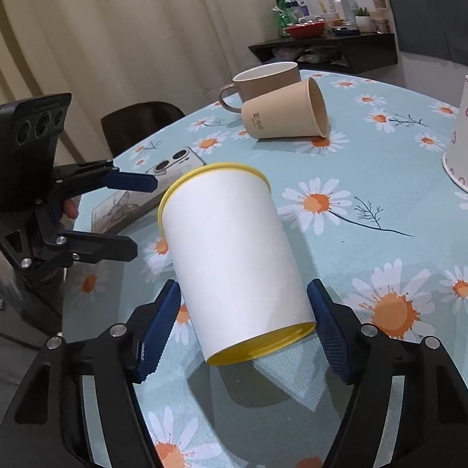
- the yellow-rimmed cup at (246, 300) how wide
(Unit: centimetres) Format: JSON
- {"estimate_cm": 5.7}
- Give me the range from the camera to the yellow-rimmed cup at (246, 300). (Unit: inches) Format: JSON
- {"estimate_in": 3.5}
